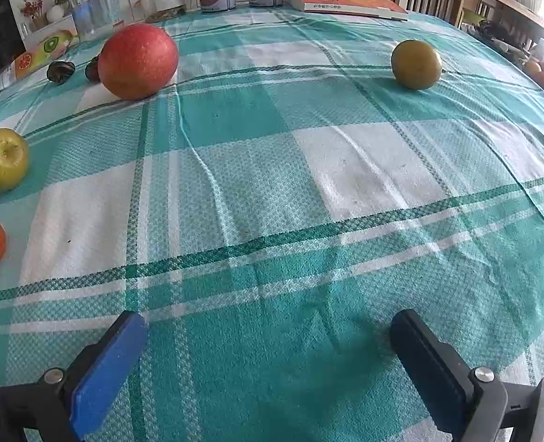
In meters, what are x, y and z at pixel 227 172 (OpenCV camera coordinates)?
(-0.024, -0.026, 0.156)

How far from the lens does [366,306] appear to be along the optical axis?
111 mm

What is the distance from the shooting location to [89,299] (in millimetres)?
111

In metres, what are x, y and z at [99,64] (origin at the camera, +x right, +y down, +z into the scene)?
(-0.137, -0.127, 0.177)

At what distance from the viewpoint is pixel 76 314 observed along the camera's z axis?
0.348ft

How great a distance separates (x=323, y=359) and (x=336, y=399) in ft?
0.055

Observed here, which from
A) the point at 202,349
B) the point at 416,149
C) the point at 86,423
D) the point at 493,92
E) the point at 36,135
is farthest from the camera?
the point at 493,92

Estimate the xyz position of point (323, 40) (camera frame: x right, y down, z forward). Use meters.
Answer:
(0.061, -0.213, 0.290)

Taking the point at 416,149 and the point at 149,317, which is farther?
the point at 416,149

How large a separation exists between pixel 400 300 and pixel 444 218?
0.059m

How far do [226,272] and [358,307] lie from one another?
0.186ft

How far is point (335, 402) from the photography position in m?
0.089

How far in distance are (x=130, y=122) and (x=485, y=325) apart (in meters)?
0.257

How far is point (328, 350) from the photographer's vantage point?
0.333 ft

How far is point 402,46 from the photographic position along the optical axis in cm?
20.6

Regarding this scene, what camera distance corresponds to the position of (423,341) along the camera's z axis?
8.0 centimetres

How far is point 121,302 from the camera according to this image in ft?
0.363

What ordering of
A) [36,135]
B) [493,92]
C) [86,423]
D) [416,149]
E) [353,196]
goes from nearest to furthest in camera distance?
[86,423] < [353,196] < [416,149] < [36,135] < [493,92]

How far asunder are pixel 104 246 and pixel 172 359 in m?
0.068

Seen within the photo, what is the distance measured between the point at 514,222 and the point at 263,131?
0.174m

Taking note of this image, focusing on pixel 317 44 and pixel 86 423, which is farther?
pixel 317 44

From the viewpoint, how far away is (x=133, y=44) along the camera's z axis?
0.552 feet

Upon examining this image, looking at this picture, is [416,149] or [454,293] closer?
[454,293]
